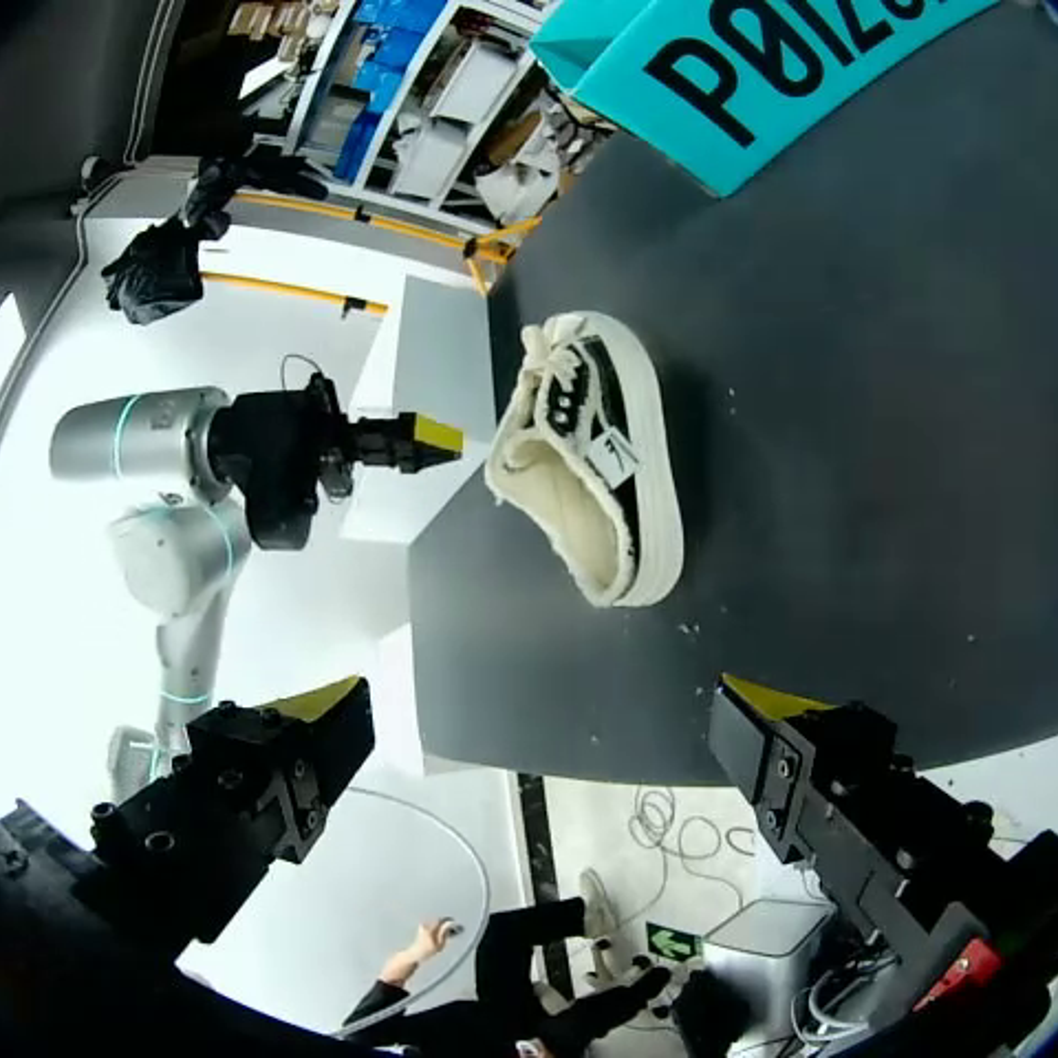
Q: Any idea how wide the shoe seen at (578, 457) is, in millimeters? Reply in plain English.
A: It measures about 135 mm.
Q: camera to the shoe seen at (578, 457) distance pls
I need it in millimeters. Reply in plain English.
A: Somewhere near 298 mm.
